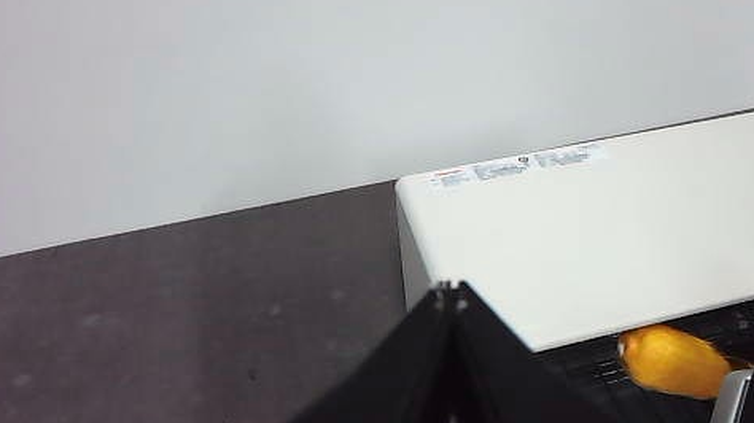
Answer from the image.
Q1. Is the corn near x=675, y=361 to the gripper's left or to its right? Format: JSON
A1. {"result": "right"}

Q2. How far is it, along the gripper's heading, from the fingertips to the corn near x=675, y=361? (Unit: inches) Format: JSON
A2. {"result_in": 10}

